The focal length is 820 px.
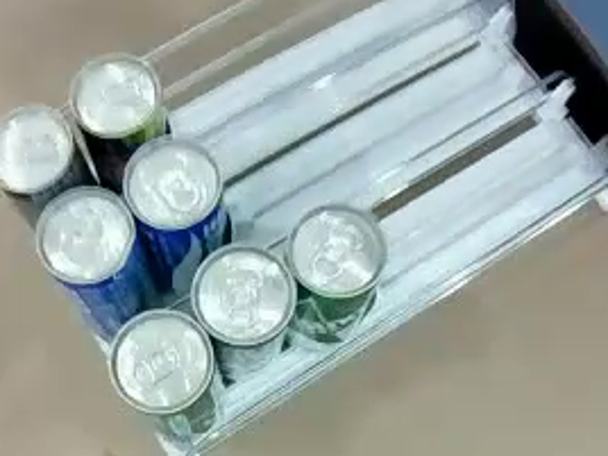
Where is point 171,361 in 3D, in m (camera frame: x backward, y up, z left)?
(-0.390, -0.064, 0.064)

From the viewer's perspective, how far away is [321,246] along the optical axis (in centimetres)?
41.6

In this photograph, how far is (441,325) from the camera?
1.797 feet

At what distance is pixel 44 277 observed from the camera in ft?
1.79

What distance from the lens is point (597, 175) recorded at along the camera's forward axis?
585 millimetres

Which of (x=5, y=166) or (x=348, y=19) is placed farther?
(x=348, y=19)

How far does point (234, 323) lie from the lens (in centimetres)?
39.8

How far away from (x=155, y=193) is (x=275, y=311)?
0.287 feet

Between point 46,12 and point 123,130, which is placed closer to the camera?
point 123,130

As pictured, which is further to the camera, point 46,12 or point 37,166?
point 46,12

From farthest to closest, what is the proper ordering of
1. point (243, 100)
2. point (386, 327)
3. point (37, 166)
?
point (243, 100) → point (386, 327) → point (37, 166)

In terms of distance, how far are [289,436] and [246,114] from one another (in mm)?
230

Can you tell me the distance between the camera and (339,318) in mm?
446

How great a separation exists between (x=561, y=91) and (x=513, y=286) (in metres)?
0.15

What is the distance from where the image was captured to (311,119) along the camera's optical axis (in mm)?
588

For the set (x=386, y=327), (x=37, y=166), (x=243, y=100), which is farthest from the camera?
(x=243, y=100)

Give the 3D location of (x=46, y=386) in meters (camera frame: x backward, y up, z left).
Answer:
(-0.521, -0.104, 0.172)

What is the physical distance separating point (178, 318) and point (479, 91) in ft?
1.05

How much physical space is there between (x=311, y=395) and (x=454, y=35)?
29.8 centimetres

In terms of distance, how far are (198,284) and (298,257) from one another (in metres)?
0.05

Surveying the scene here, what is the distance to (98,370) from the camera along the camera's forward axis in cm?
52.6

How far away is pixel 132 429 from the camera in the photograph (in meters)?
0.51

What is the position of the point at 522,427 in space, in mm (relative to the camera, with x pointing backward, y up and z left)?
(-527, -132, -149)
